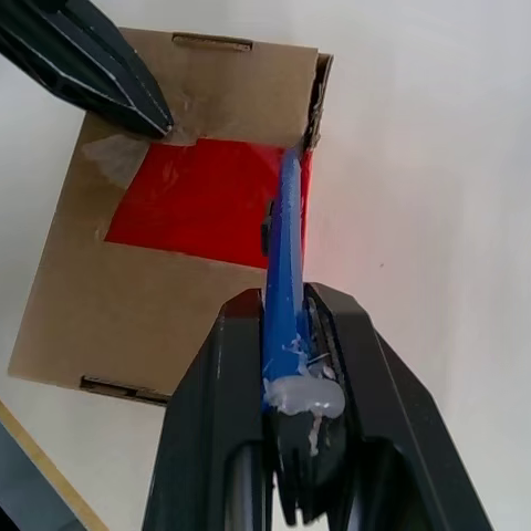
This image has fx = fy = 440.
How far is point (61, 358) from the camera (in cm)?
14.2
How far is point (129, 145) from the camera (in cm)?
16.3
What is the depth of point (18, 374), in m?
0.142
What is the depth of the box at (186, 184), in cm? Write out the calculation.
True size ≈ 13.9 cm
Endpoints: (122, 396), (231, 38)
Apparent size = √((231 - 122)² + (396 - 38)²) = 374 px
Distance from the camera = focal length · true size / apparent size = 440 · 13.9 / 374 = 16.4 cm
